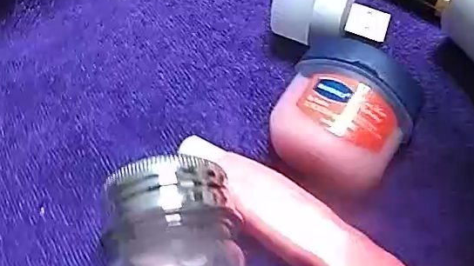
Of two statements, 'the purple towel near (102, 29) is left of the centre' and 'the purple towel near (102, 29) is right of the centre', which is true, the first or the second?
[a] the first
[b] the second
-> a
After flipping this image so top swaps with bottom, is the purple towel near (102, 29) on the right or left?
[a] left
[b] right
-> a
